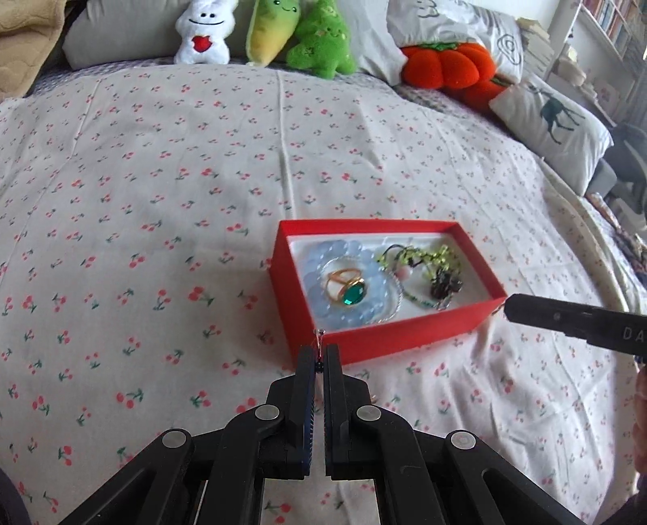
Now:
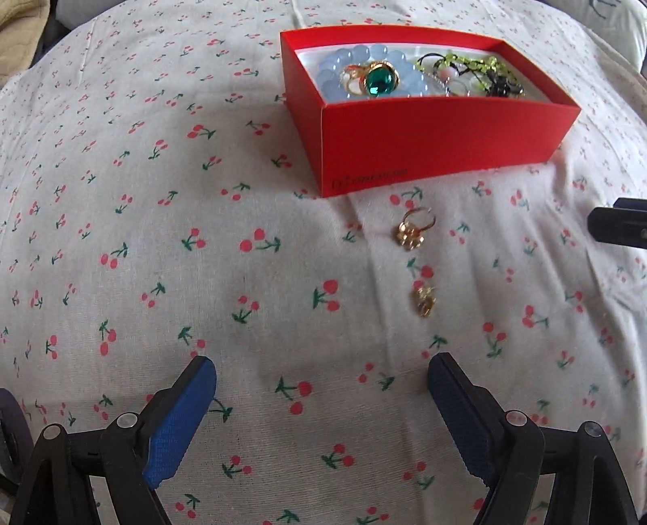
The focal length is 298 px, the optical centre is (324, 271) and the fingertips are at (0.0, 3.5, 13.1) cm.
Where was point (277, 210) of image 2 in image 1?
[264, 384]
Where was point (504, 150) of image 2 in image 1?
[436, 333]
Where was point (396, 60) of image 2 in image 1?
[367, 260]
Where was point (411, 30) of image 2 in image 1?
[382, 222]
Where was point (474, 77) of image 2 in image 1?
[424, 266]
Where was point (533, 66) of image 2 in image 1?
[476, 252]
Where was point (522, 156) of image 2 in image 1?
[451, 332]
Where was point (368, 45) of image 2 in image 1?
[347, 239]
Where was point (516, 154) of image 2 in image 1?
[446, 332]
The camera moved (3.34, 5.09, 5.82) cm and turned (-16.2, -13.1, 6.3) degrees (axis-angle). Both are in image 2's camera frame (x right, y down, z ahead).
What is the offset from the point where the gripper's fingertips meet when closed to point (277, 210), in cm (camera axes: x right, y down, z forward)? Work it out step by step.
In image 1: (264, 384)
Lens distortion: too large to triangulate
Depth ≈ 14.0 cm
Right of the camera = (x − centre x) × depth / focal length = (277 − 324) × 14.0 / 298 = -2.2 cm
Down from the camera = (y − centre y) × depth / focal length = (210 − 271) × 14.0 / 298 = -2.9 cm
From the fingertips = (right, down, depth) − fingertips = (-2.2, -2.9, 14.0) − (0.0, 3.5, 13.1) = (-2.2, -6.4, 0.9) cm
Between the fingers? no
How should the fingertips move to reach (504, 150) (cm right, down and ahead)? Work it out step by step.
In image 1: (436, 333)
Lens distortion: too large to triangulate
Depth ≈ 14.5 cm
Right of the camera ≈ 10.9 cm
Down from the camera ≈ -7.3 cm
From the fingertips = (right, down, depth) − fingertips = (10.9, -7.3, 14.5) − (0.0, 3.5, 13.1) = (10.9, -10.8, 1.4) cm
Between the fingers? no
